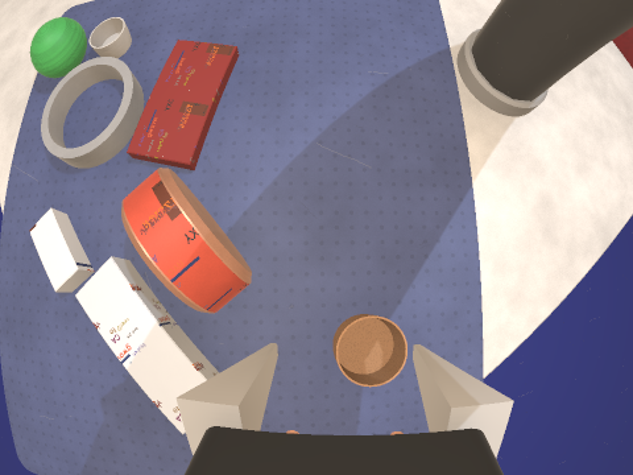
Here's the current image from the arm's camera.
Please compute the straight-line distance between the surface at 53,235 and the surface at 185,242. Roughly 0.144 meters.
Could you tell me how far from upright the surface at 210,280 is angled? Roughly 40 degrees.
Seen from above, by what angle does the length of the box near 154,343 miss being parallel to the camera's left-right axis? Roughly 48 degrees.
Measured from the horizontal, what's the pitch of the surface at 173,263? Roughly 23 degrees.
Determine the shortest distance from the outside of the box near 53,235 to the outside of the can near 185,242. Roughly 0.065 meters.
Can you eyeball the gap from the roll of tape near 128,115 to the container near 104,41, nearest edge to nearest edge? Roughly 0.012 meters.
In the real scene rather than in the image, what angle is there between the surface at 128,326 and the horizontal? Roughly 0 degrees.
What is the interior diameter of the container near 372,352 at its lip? Roughly 0.042 meters.
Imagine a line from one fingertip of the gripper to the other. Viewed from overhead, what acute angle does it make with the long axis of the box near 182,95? Roughly 79 degrees.
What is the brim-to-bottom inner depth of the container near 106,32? Roughly 0.020 meters.
